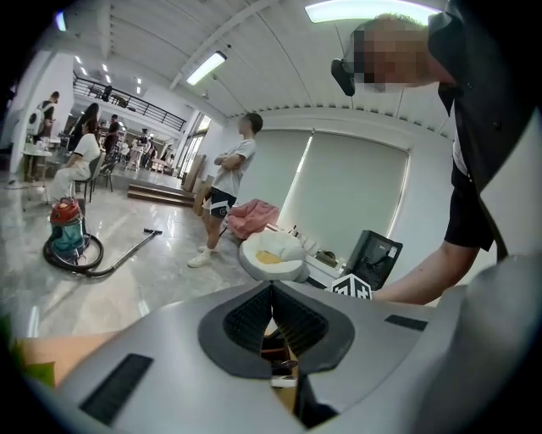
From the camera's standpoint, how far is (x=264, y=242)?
1.916 meters

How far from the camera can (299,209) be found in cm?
226.4

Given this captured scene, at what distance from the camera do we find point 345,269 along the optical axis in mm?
1449

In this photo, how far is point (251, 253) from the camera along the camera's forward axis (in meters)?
1.674

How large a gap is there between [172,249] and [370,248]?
217.8 centimetres

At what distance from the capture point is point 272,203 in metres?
2.573

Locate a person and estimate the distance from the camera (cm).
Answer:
(230, 183), 128.6 cm

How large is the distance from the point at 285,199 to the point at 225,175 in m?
1.394

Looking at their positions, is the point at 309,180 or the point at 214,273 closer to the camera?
the point at 214,273

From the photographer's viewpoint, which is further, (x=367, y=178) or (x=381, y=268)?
(x=367, y=178)

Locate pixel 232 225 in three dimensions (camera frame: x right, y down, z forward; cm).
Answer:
(-60.7, 10.8, 205.5)

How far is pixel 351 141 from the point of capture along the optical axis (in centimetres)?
182.7

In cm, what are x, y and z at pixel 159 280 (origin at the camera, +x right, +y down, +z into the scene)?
(-93.8, 53.5, 82.9)

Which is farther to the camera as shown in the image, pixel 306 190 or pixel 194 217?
pixel 194 217

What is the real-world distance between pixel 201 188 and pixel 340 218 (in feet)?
9.850

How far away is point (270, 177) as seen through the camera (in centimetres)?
264.9

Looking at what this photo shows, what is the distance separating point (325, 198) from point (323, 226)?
46.9 cm

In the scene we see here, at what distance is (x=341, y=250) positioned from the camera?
1.808 meters
